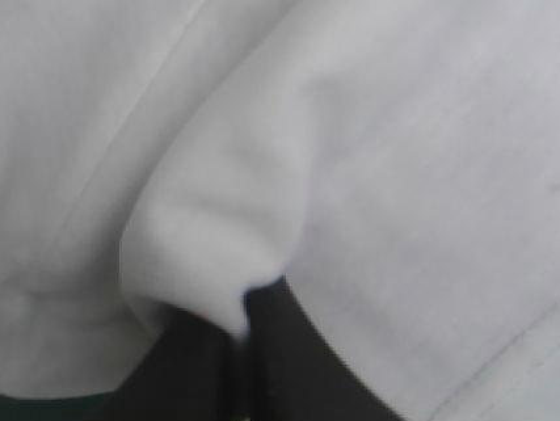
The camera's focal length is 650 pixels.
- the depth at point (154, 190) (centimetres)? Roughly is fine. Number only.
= 11
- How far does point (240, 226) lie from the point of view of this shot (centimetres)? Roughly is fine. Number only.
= 12
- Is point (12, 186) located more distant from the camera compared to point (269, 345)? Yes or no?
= yes
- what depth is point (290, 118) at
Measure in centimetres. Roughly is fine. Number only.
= 11
